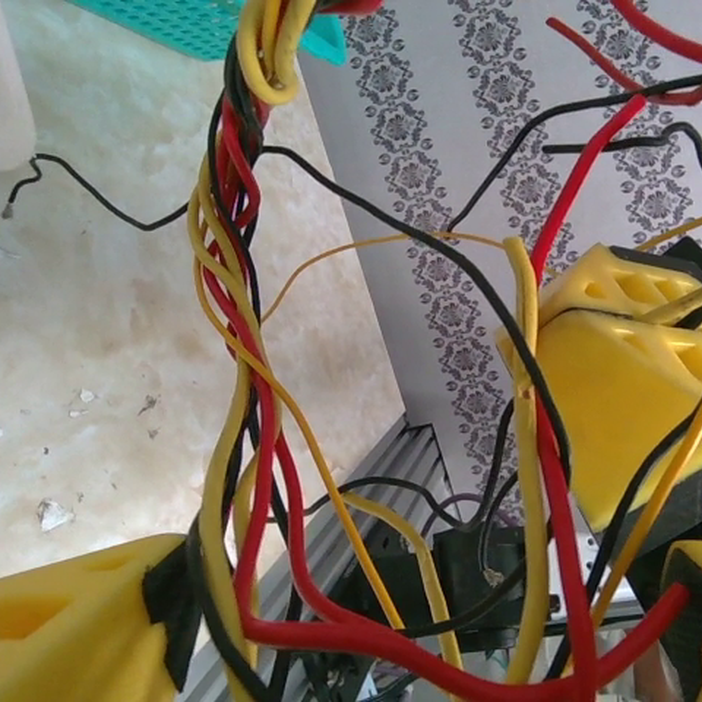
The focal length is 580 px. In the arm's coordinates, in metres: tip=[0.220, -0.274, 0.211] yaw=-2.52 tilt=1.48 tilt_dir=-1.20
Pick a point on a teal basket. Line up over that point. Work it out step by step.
Teal basket: pixel (195, 28)
Spot straight below the gripper: left of the picture
Error right in the picture ≈ -0.057 m, after correcting for the viewing angle (in raw pixels, the point is right of the landing spot)
Error up in the picture ≈ 0.360 m
Picture right, in the arm's axes = (cos(yaw), sin(yaw)) = (cos(-2.52), sin(-2.52)) = (-0.813, -0.582)
Picture up, in the arm's axes = (-sin(yaw), cos(yaw)) = (0.582, -0.813)
Move = error right × picture right + error up × picture up = -0.057 × (-0.813, -0.582) + 0.360 × (0.582, -0.813) = (0.256, -0.260) m
Target = tip + move = (0.220, -0.274) + (0.256, -0.260) = (0.476, -0.534) m
Distance to move = √(0.256² + (-0.260)²) = 0.365 m
Lined up before moving (within 0.02 m)? 0.365 ≥ 0.02, so no
